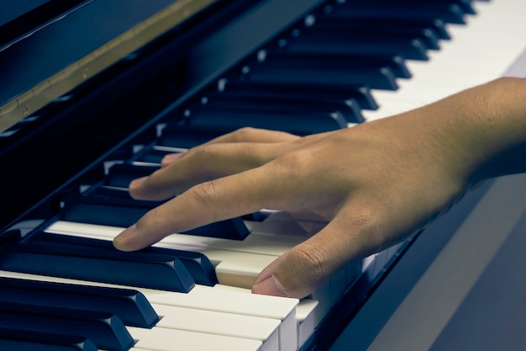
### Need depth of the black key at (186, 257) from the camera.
606 millimetres

